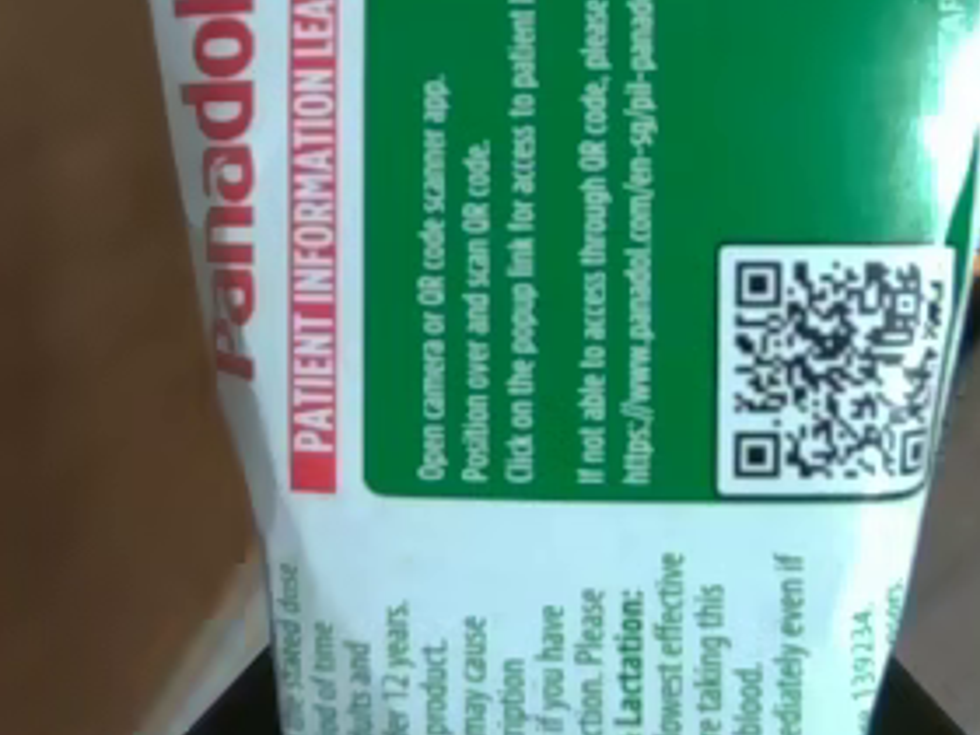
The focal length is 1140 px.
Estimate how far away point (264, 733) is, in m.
0.069
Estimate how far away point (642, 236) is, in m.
0.061
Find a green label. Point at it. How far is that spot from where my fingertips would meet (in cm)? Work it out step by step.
Where the fingertips would meet: pixel (571, 646), depth ≈ 9.5 cm
Green label: pixel (663, 47), depth ≈ 6.0 cm
Forward = object depth - fingertip depth = 6.0 - 9.5 = -3.5 cm
Right of the fingertips ≈ 0.5 cm
Down from the fingertips ≈ -4.4 cm
Straight-line distance = sqrt(forward^2 + right^2 + down^2) = sqrt((-3.5)^2 + 0.5^2 + (-4.4)^2) = 5.6 cm
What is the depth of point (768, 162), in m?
0.061
